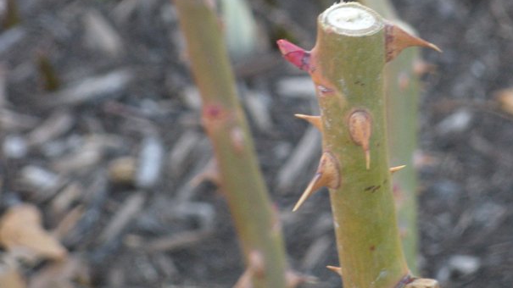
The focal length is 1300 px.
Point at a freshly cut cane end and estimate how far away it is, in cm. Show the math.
Pixel: (351, 19)
Opposite edges: (320, 15), (383, 24)
Size in pixels = √((383 - 320)² + (24 - 15)²) = 64 px
True size ≈ 1.3 cm
Distance = focal length · true size / size in pixels = 1300 · 1.3 / 64 = 26.4 cm
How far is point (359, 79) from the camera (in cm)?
27.5
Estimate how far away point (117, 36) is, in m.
0.509
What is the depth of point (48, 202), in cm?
45.6
